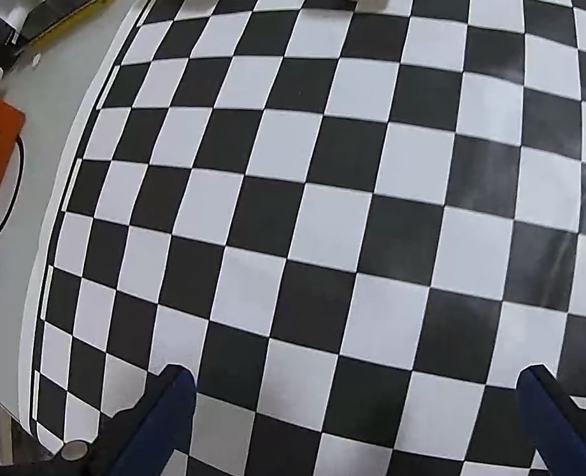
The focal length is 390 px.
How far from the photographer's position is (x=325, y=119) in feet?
0.716

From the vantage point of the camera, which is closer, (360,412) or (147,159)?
(360,412)

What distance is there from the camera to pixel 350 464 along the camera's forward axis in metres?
0.177

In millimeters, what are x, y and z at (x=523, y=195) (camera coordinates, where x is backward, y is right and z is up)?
(-178, 119, 23)

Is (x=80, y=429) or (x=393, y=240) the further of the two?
(x=80, y=429)

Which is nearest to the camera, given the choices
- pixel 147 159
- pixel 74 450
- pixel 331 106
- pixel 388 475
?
pixel 74 450

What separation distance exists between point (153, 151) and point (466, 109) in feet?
0.653

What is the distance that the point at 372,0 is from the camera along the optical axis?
0.746 feet

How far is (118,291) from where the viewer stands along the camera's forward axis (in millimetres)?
238

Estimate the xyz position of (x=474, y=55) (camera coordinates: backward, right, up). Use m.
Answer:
(-0.200, 0.105, 0.112)

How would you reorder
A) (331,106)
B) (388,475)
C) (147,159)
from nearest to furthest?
(388,475)
(331,106)
(147,159)

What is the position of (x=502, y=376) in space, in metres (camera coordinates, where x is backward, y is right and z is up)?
(-0.164, 0.101, -0.068)

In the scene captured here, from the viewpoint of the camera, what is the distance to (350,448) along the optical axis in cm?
17.9

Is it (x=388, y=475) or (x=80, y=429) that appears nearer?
(x=388, y=475)

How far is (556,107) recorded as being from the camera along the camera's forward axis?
0.589 feet

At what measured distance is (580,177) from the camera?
0.169 meters

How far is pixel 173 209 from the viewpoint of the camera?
0.775ft

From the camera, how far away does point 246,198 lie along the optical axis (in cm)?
22.2

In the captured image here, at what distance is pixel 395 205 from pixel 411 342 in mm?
70

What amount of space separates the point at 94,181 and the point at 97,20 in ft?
0.640

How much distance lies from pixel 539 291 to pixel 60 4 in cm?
51.0

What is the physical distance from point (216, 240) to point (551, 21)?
0.849 ft

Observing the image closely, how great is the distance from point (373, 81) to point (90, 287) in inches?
9.01
